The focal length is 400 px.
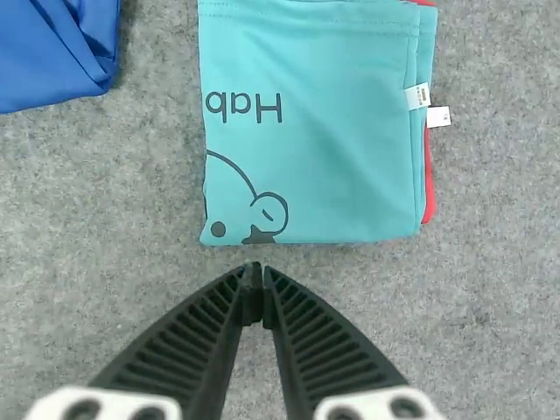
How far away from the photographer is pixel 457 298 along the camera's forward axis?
31.7 cm

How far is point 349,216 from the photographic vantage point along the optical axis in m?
0.258

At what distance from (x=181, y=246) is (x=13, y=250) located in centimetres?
10.5

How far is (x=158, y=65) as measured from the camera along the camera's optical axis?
268mm

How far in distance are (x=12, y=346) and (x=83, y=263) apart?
6.9cm

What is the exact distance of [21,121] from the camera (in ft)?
0.834

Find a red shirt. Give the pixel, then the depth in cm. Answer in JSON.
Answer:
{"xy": [427, 175], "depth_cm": 27.5}

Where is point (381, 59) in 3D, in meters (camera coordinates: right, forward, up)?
(0.065, 0.249, 0.092)

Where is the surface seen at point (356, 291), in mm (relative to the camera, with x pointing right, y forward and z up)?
(60, 301, -64)

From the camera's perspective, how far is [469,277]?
31.8cm

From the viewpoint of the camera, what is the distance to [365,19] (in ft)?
0.816

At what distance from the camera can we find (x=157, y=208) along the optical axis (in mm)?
271

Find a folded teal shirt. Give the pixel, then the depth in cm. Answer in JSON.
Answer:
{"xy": [306, 131], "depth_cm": 25.3}

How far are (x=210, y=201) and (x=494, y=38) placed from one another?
0.260 m

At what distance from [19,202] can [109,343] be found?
0.358 feet

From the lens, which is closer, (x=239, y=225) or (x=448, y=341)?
(x=239, y=225)

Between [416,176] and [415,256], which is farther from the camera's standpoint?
[415,256]

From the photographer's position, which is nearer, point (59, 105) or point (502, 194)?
point (59, 105)

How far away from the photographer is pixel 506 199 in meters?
0.323
